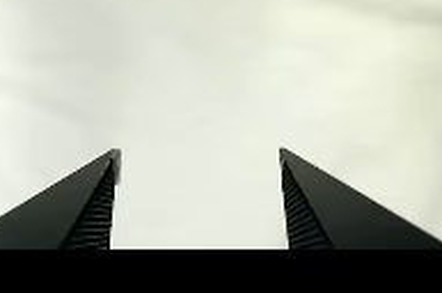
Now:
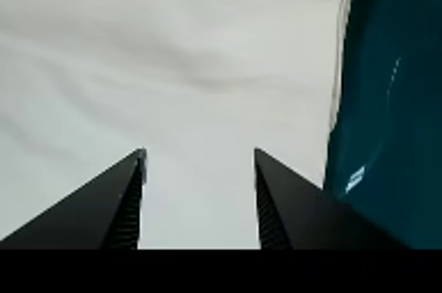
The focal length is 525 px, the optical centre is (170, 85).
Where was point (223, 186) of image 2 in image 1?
out of view
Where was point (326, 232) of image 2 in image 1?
on the gripper
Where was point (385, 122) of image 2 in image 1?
out of view
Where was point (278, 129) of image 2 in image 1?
out of view
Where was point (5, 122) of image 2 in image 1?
hidden
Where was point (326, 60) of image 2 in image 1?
out of view
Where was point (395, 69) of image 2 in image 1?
out of view
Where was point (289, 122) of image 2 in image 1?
out of view
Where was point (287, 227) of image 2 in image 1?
on the gripper
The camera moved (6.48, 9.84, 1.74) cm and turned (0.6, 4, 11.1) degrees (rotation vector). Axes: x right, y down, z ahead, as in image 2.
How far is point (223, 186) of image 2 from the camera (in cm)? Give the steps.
In image 1: out of view, so can't triangulate
Depth by eye ≈ 35.3 cm
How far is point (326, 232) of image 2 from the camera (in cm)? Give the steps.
In image 1: it moves with the camera, so can't triangulate
Depth by eye ≈ 10.9 cm
